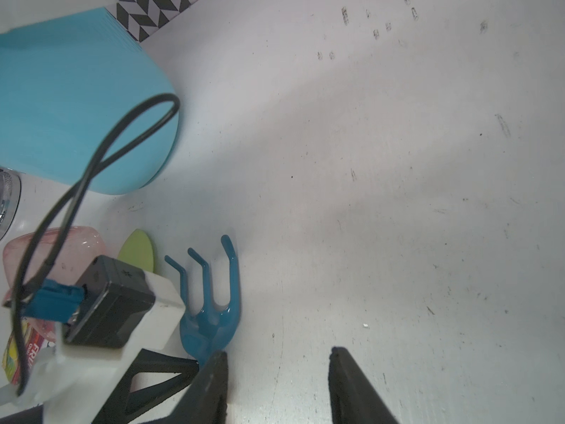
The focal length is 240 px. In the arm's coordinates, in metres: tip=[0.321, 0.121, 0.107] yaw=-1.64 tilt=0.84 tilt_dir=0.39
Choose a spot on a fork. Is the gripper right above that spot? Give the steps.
Fork: pixel (214, 311)
Spot straight below the gripper: (261, 355)
Offset right in the picture: about -0.092 m
Offset up in the picture: about 0.005 m
Picture right, in the arm's axes = (cos(yaw), sin(yaw)) = (cos(-1.64), sin(-1.64)) = (-0.069, -0.998)
Picture up, in the arm's axes = (-sin(yaw), cos(yaw)) = (0.998, -0.069)
Move = offset right * picture right + offset up * picture up = -0.092 * (-0.069, -0.998) + 0.005 * (0.998, -0.069) = (0.011, 0.091) m
Target = tip + move = (0.321, 0.121) + (0.011, 0.091) = (0.332, 0.212) m
Distance to move = sqrt(0.011^2 + 0.091^2) = 0.092 m
Lined up (within 0.02 m)? 0.092 >= 0.02, so no
